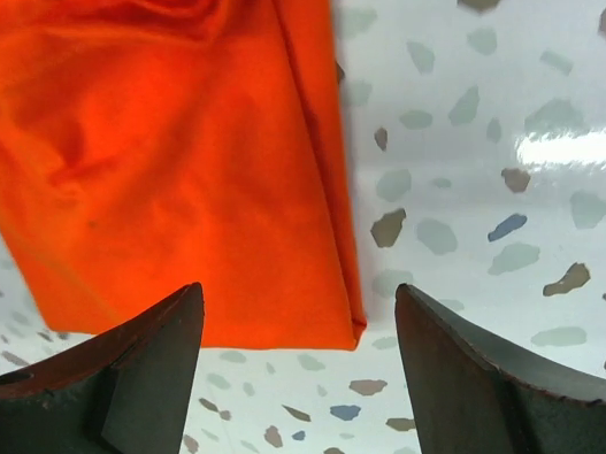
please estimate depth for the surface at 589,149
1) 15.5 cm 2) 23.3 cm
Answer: 1
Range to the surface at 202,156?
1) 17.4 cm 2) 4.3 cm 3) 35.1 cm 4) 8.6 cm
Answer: 1
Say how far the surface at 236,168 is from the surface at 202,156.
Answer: 1.4 cm
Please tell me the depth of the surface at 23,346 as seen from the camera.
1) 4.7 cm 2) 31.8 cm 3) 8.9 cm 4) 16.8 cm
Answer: 2
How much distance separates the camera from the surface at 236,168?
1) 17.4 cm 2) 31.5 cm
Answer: 1
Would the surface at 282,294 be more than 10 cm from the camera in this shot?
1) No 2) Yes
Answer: 2
